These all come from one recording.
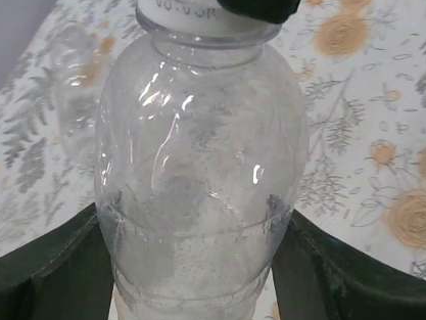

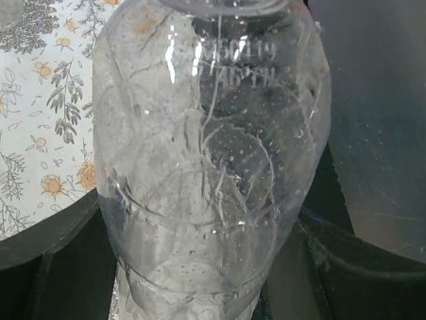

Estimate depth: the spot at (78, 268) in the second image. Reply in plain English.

Approximately 0.091 m.

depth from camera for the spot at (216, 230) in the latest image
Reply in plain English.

That's 0.075 m.

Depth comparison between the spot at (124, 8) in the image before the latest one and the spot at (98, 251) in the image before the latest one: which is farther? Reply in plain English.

The spot at (124, 8) in the image before the latest one, it's more distant.

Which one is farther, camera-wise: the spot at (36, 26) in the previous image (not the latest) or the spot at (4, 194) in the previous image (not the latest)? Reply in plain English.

The spot at (36, 26) in the previous image (not the latest).

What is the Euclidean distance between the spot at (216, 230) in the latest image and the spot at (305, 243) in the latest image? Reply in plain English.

approx 0.025 m

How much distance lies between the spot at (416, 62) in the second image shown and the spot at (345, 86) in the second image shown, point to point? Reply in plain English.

~0.135 m

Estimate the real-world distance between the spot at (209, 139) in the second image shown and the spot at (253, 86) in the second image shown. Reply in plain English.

Around 0.013 m.

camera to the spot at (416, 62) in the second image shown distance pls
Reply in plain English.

About 0.528 m from the camera.

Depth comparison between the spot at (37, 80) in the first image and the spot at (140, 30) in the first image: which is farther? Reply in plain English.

The spot at (37, 80) in the first image is the more distant one.

